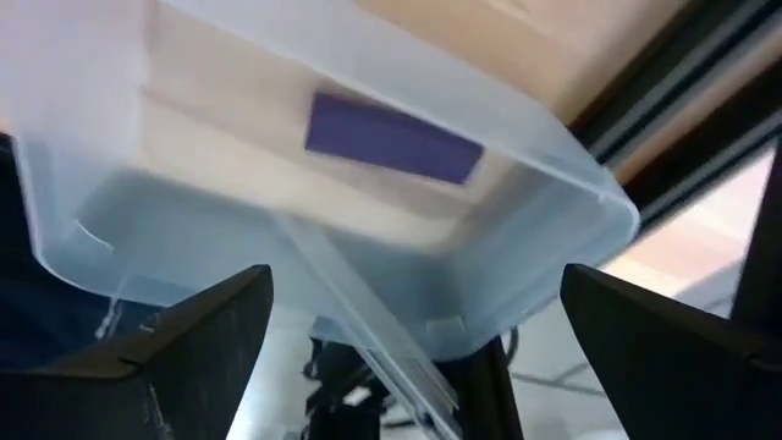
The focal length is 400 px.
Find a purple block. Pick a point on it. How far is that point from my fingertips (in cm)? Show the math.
Where the fingertips would meet: pixel (427, 285), depth ≈ 10.9 cm
Purple block: pixel (364, 133), depth ≈ 17.5 cm
Forward = object depth − fingertip depth = 17.5 − 10.9 = 6.6 cm
Right of the fingertips ≈ -2.1 cm
Down from the fingertips ≈ -5.6 cm
Distance = √(forward² + right² + down²) = √(6.6² + (-2.1)² + (-5.6)²) = 8.9 cm
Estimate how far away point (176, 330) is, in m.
0.067
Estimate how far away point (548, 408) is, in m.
2.823
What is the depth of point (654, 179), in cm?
18.9
